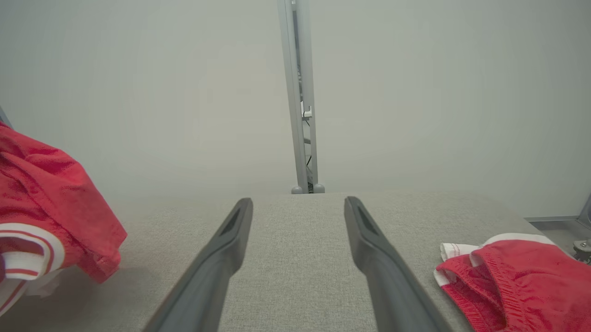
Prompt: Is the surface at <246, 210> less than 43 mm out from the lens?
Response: nope

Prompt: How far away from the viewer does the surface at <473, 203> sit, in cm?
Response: about 41.1 cm

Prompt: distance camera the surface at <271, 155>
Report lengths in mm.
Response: about 748 mm

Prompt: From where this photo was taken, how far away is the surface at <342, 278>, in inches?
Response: about 10.7 in

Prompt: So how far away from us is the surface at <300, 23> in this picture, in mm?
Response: about 584 mm

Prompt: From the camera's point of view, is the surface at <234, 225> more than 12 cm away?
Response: nope

